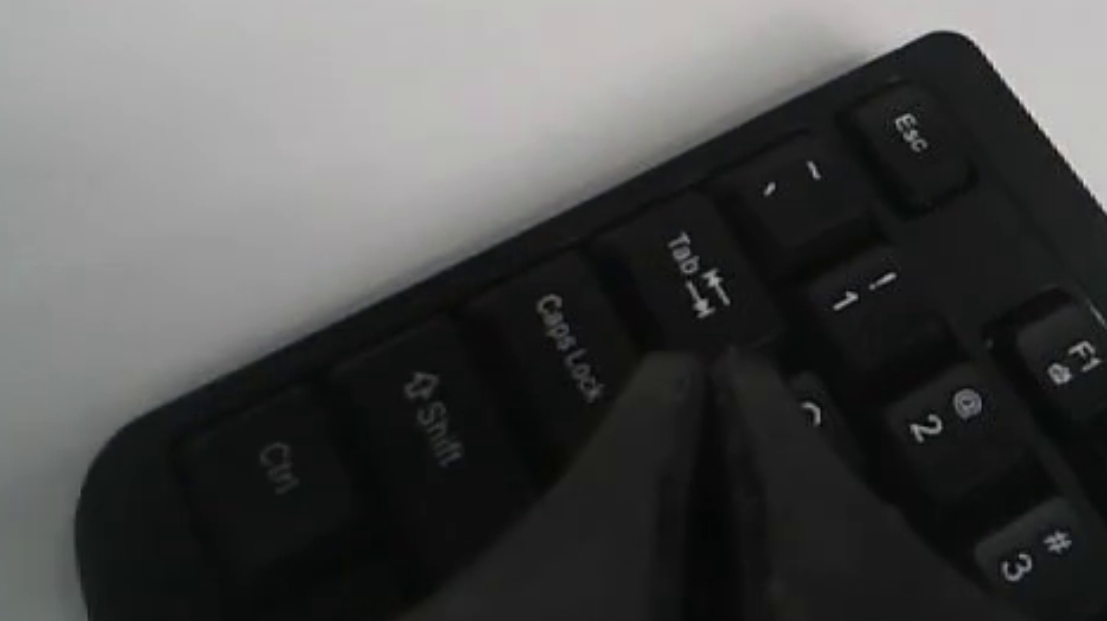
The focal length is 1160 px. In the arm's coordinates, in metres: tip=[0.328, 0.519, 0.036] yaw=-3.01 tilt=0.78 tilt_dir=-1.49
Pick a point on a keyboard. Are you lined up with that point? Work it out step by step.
Keyboard: at (890, 235)
Spot straight below the gripper: (678, 548)
Error right in the picture ≈ 0.027 m
Error up in the picture ≈ 0.040 m
Picture right, in the arm's axes = (cos(yaw), sin(yaw)) = (cos(-3.01), sin(-3.01)) = (-0.991, -0.131)
Picture up, in the arm's axes = (-sin(yaw), cos(yaw)) = (0.131, -0.991)
Move = error right × picture right + error up × picture up = 0.027 × (-0.991, -0.131) + 0.040 × (0.131, -0.991) = (-0.022, -0.043) m
Goal = tip + move = (0.328, 0.519) + (-0.022, -0.043) = (0.306, 0.476) m
Distance to move = √((-0.022)² + (-0.043)²) = 0.048 m
Lined up (within 0.02 m)? 0.048 ≥ 0.02, so no
